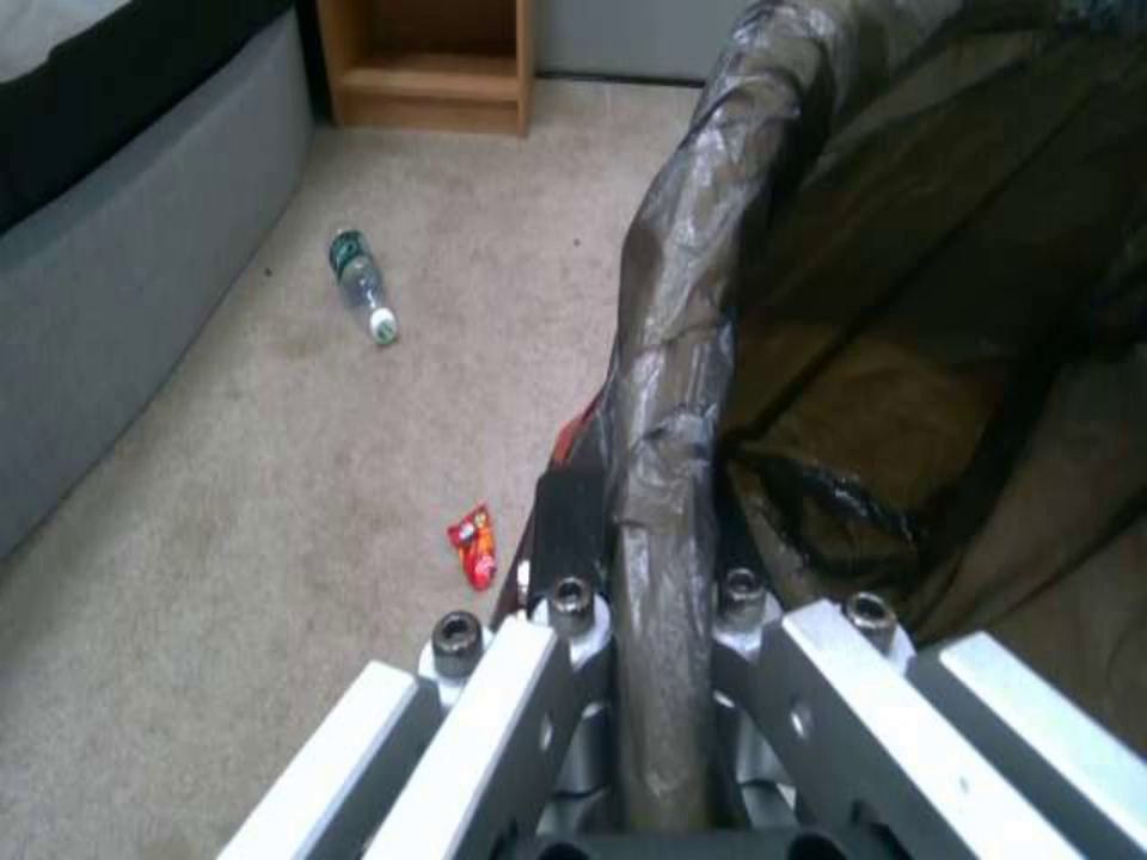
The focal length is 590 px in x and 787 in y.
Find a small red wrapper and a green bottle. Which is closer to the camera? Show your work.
Small red wrapper: at (471, 546), depth ≈ 58.6 cm
Green bottle: at (361, 284), depth ≈ 80.4 cm
Compare the depths: 58.6 < 80.4
Closer to the camera: small red wrapper
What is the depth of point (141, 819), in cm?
43.7
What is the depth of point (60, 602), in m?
0.539
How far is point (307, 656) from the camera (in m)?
0.524
